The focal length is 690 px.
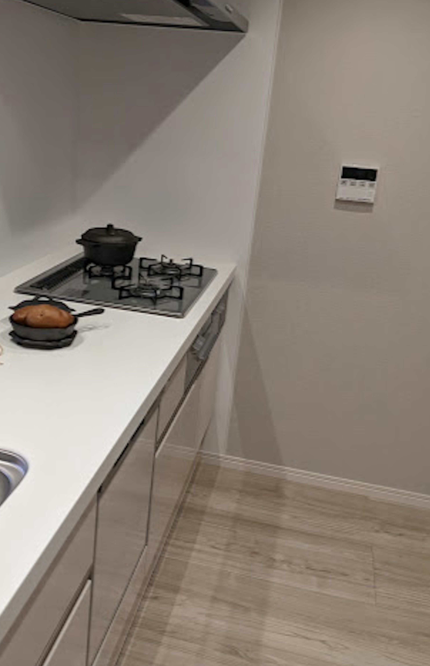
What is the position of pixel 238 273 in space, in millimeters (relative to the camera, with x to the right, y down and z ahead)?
(95, -239, 2801)

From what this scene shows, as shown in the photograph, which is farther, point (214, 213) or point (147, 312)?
point (214, 213)

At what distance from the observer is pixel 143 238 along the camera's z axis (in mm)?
2818

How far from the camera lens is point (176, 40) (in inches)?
101

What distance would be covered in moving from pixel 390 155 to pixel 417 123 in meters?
0.14

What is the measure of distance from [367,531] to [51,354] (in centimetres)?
166

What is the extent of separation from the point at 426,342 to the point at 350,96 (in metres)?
1.00

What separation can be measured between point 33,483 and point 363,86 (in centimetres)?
197

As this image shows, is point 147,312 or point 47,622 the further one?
point 147,312

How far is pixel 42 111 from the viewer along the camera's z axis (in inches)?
94.8

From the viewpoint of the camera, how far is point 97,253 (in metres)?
2.39

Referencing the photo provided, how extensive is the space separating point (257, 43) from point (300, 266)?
0.86 meters

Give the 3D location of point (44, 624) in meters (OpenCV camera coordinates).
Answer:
(-0.28, 0.47, 1.14)

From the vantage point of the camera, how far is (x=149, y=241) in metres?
2.82

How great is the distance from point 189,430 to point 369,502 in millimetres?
1017

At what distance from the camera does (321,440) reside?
300cm

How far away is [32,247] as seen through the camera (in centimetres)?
251

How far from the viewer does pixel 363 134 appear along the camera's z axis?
2.57 meters

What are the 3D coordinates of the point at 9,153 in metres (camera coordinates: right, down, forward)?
(-0.67, -0.58, 2.22)

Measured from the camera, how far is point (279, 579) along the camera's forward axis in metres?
2.47

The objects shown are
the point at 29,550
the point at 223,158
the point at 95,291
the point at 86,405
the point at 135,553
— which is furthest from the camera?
the point at 223,158

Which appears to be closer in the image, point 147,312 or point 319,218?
point 147,312

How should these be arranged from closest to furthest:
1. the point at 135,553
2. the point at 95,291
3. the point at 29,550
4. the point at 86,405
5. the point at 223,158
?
the point at 29,550, the point at 86,405, the point at 135,553, the point at 95,291, the point at 223,158
